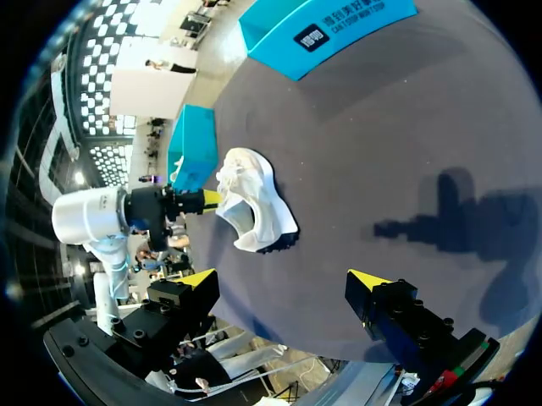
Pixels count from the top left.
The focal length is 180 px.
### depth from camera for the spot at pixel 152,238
The camera is 23.1 centimetres from the spot at pixel 152,238.

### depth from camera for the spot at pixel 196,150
The camera is 56.4 centimetres from the spot at pixel 196,150.

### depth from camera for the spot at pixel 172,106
The camera is 468.3 centimetres from the spot at pixel 172,106.

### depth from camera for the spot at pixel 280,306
The camera is 41.7 centimetres from the spot at pixel 280,306.

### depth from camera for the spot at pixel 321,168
The camera is 31.8 centimetres from the spot at pixel 321,168.

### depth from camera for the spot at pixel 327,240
The camera is 31.7 centimetres from the spot at pixel 327,240.

